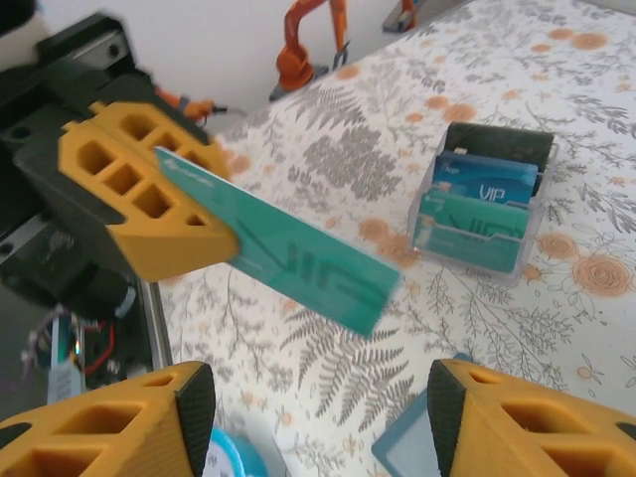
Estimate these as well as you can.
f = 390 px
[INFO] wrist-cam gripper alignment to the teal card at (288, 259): Left: 11mm; up: 7mm.
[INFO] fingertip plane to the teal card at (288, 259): 47mm.
